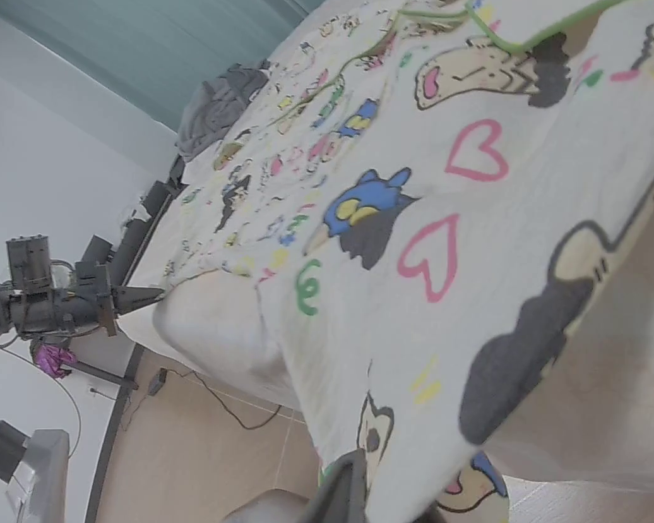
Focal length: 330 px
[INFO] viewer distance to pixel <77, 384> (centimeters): 215.6
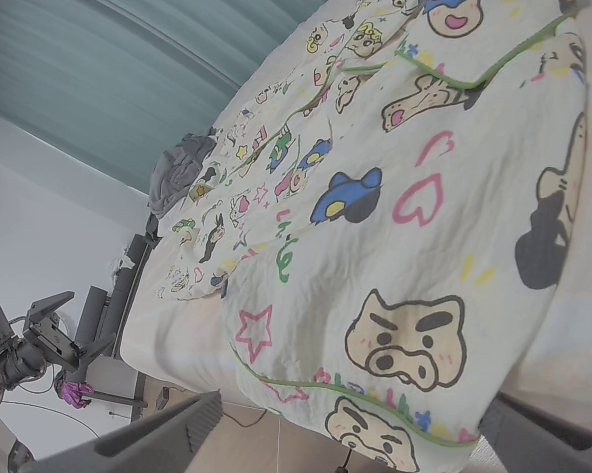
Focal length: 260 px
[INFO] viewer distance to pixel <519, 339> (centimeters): 5.2
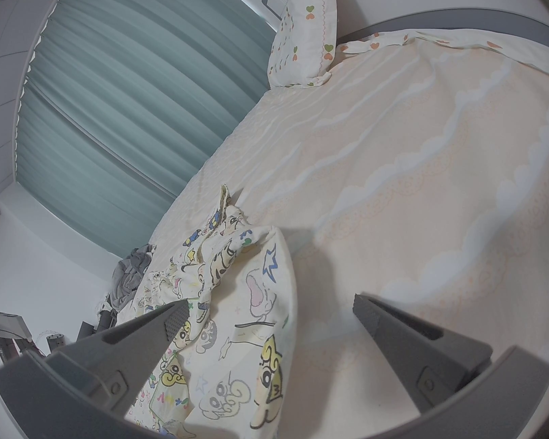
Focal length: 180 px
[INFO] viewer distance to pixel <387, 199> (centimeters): 10.8
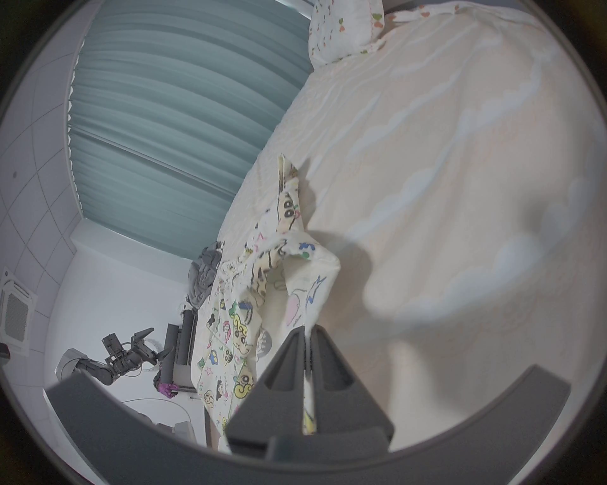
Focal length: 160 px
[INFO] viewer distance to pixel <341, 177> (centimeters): 15.5
